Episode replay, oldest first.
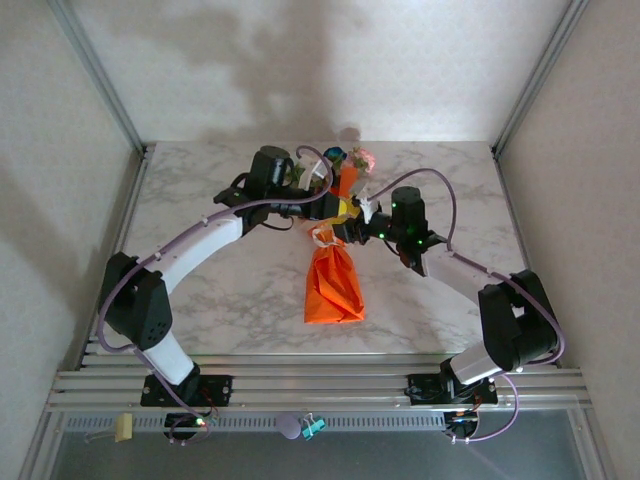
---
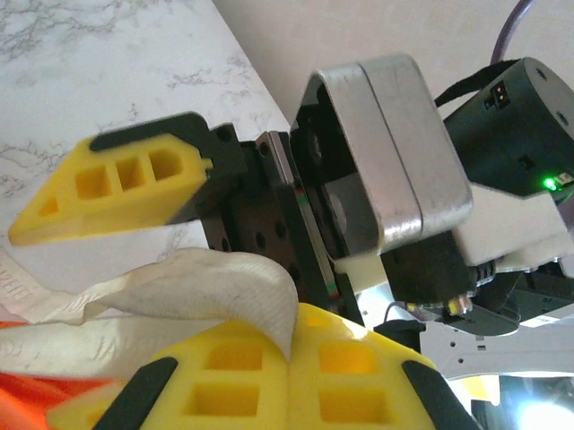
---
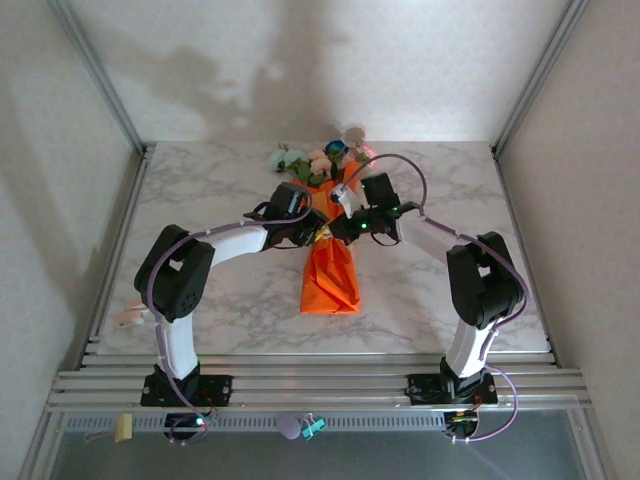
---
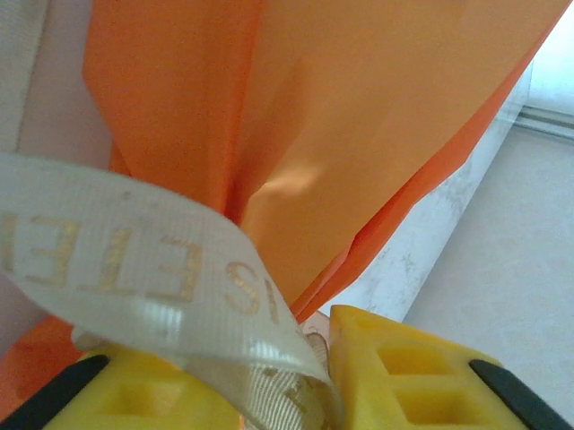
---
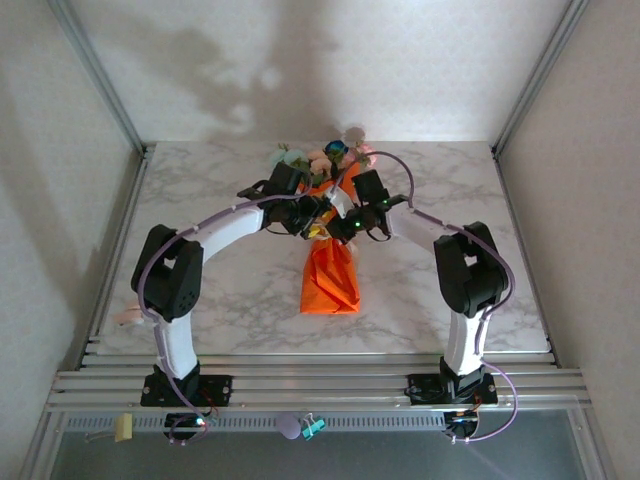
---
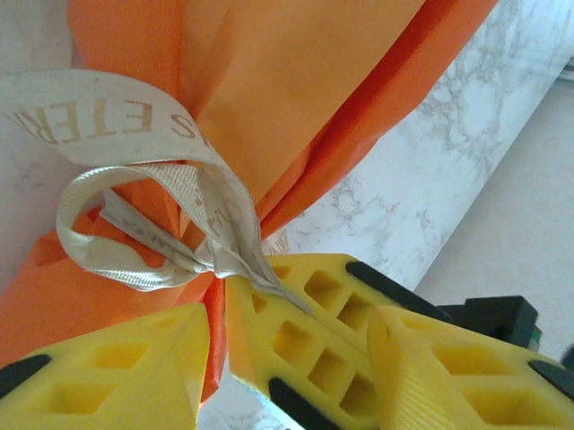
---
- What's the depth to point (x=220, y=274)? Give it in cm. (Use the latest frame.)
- 10.7 centimeters.
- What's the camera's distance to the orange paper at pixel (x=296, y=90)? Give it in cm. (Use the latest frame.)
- 10.4 centimeters.
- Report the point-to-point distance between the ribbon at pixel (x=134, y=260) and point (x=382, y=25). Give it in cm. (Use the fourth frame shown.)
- 6.8 centimeters.
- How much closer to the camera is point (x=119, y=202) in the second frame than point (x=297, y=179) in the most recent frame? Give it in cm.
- 2.2 centimeters.
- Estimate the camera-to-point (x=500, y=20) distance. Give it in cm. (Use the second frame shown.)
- 47.7 centimeters.
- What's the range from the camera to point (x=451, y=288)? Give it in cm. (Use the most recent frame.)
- 60.9 centimeters.
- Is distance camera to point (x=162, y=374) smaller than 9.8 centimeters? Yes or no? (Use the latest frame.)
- Yes.
